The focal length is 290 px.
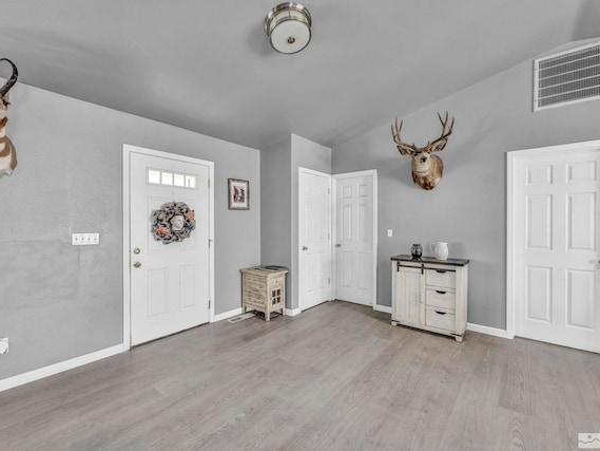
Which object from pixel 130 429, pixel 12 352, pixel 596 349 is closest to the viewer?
pixel 130 429

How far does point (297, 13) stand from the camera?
2067 millimetres

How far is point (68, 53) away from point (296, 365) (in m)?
3.13

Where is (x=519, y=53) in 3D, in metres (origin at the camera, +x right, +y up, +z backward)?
(2.30, 1.80, -2.99)

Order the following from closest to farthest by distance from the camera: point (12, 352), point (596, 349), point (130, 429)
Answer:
1. point (130, 429)
2. point (12, 352)
3. point (596, 349)

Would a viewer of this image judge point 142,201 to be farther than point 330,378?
Yes

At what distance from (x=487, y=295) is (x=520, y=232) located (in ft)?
2.64

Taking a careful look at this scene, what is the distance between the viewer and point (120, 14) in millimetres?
1937

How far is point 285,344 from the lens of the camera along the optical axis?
3138 mm

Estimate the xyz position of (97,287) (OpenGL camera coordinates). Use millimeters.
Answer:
(-1957, -602, -2826)

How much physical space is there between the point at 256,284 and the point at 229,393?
5.79 ft

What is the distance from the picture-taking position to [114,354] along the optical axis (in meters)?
2.92

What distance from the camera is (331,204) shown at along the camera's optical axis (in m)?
4.77

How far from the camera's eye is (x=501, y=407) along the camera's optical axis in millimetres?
2055

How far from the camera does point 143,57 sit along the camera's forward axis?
7.64 feet

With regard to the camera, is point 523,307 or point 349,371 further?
point 523,307

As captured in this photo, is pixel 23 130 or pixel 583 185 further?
pixel 583 185

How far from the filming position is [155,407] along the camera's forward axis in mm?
2116

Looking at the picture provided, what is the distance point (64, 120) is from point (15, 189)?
716 millimetres

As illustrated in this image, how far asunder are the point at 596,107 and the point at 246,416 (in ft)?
13.8

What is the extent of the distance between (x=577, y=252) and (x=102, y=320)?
484cm

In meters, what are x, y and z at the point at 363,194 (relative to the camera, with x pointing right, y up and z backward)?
(0.99, 0.47, -4.46)

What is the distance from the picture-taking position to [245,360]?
110 inches
